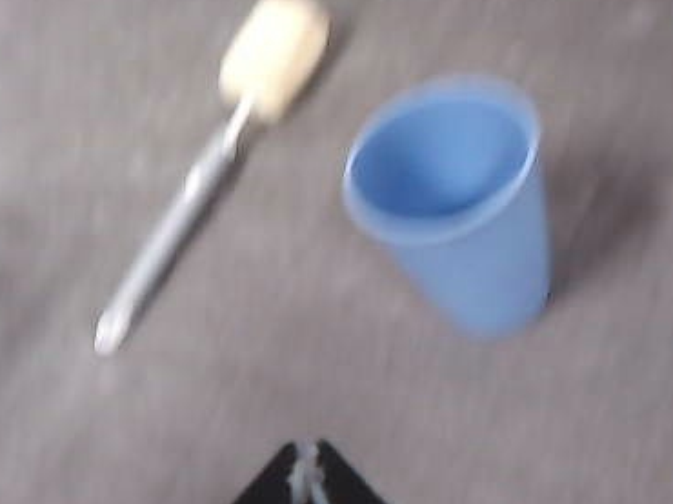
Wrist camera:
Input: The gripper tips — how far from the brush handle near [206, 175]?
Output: 43.5 centimetres.
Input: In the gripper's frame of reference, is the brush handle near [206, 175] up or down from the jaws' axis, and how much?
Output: Down: 4.5 centimetres.
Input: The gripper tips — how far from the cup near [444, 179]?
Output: 28.7 centimetres.
